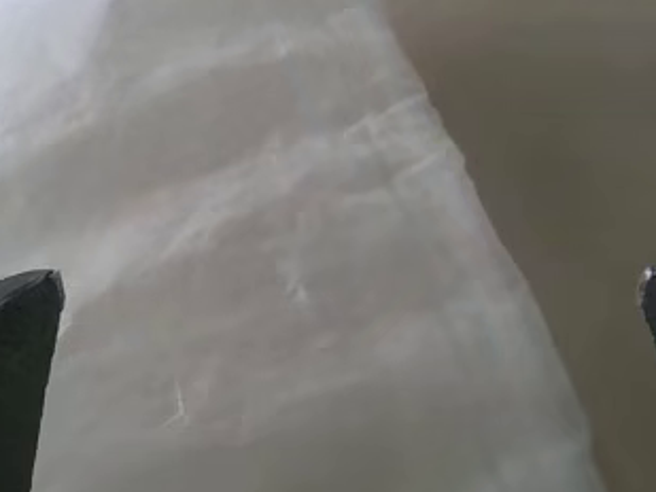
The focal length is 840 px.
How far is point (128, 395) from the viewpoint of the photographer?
0.11m

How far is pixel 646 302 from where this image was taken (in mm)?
106

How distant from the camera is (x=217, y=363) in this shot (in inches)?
4.68

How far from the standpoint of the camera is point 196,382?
4.58 inches
